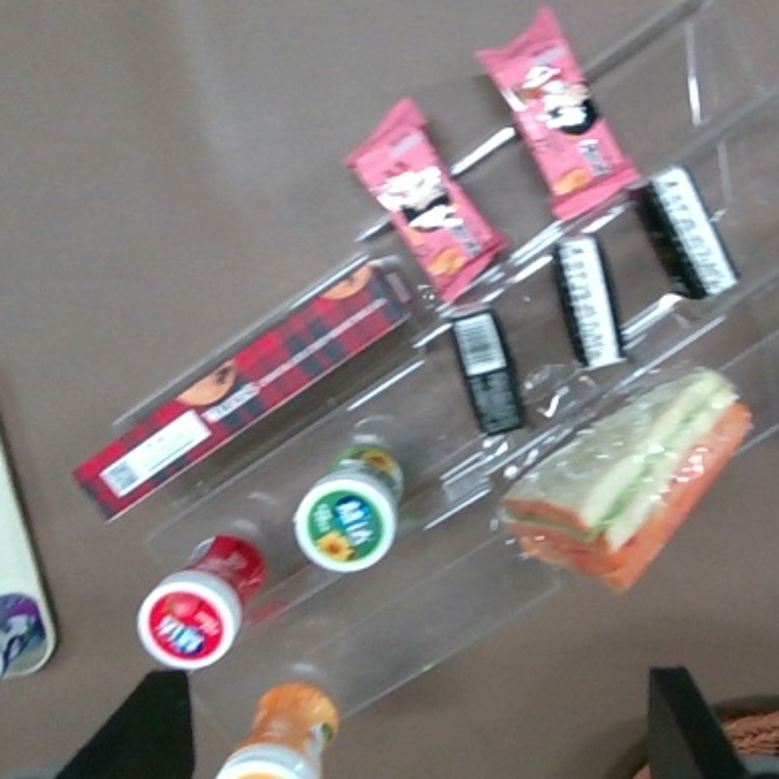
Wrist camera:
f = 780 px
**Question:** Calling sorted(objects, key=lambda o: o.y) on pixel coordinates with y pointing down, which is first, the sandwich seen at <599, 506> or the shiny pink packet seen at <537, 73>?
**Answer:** The shiny pink packet

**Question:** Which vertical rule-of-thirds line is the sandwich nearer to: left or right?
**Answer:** Right

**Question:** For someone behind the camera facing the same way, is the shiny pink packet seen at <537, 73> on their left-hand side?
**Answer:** No

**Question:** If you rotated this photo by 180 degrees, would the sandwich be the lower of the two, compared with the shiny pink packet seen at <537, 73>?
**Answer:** No

